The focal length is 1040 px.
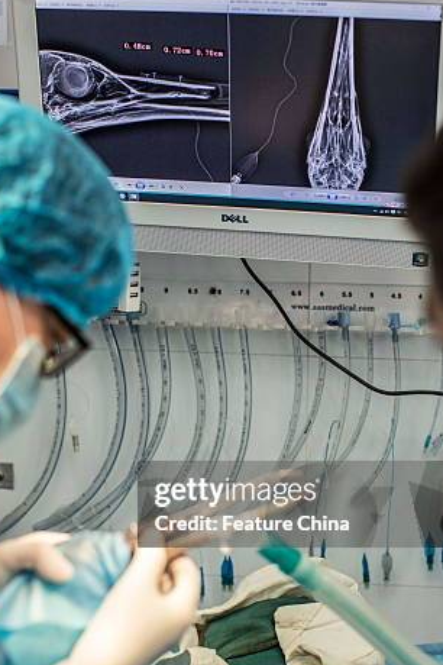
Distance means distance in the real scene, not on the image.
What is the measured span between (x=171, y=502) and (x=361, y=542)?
1.52 ft

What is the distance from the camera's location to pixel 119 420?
2.50m

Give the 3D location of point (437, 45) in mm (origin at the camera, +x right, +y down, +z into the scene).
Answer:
(413, -547, 2002)

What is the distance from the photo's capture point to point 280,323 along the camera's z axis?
2423mm

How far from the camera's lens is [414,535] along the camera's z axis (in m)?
2.45

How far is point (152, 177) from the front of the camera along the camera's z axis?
2.19 meters

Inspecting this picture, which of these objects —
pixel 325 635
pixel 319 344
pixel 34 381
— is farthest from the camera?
pixel 319 344

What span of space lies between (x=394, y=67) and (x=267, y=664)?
3.94ft

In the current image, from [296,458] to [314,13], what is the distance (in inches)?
40.2

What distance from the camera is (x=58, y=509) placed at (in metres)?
2.54

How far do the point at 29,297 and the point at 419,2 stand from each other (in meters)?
1.25

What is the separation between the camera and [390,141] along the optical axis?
2091 millimetres

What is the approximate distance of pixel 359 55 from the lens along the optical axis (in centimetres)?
204

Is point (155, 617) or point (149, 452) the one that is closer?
point (155, 617)

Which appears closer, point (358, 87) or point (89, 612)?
point (89, 612)

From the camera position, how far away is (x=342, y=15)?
202cm

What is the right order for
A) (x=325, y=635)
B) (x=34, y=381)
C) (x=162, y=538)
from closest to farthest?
1. (x=34, y=381)
2. (x=162, y=538)
3. (x=325, y=635)

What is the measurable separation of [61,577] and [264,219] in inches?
45.6

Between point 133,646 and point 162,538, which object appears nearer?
point 133,646

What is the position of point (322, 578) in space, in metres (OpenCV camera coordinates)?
(0.12, 0.29, 1.23)

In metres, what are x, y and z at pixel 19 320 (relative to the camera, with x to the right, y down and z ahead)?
(-0.20, -0.01, 1.03)

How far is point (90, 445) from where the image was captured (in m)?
2.52

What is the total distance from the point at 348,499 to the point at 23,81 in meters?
1.19
